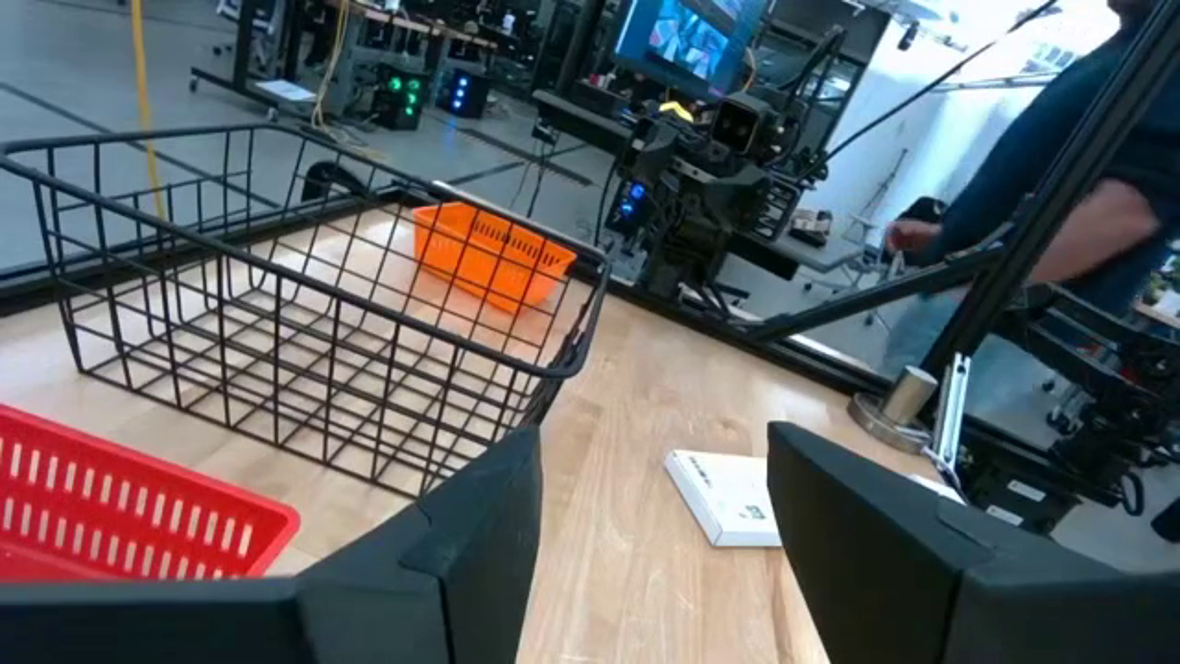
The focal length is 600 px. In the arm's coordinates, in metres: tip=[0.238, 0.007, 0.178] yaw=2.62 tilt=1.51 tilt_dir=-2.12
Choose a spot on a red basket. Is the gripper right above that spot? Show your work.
Red basket: pixel (113, 515)
Going straight down, the gripper lands: below the image
Offset right in the image ≈ -0.151 m
Offset up in the image ≈ 0.090 m
Image right, in the arm's axes = (cos(yaw), sin(yaw)) = (cos(2.62), sin(2.62)) = (-0.867, 0.498)
Image up, in the arm's axes = (-sin(yaw), cos(yaw)) = (-0.498, -0.867)
Move = offset right × image right + offset up × image up = -0.151 × (-0.867, 0.498) + 0.090 × (-0.498, -0.867) = (0.086, -0.153) m
Target = tip + move = (0.238, 0.007) + (0.086, -0.153) = (0.324, -0.146) m
Length of the move = √(0.086² + (-0.153)²) = 0.176 m
Lined up (within 0.02 m)? 0.176 ≥ 0.02, so no
